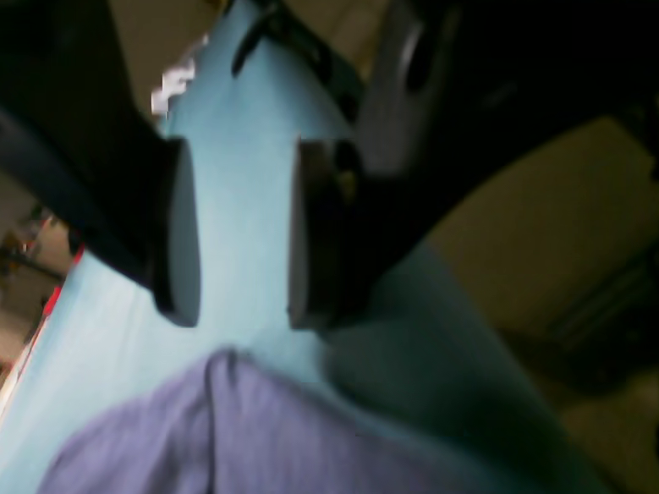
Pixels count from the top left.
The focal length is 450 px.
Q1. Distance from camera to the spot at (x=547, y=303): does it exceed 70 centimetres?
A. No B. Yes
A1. B.

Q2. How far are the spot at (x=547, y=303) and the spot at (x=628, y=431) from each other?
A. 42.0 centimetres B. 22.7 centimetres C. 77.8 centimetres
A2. B.

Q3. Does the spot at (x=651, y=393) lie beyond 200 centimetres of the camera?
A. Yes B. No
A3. B.

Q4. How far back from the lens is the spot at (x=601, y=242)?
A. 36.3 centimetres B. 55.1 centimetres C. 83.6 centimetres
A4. C.

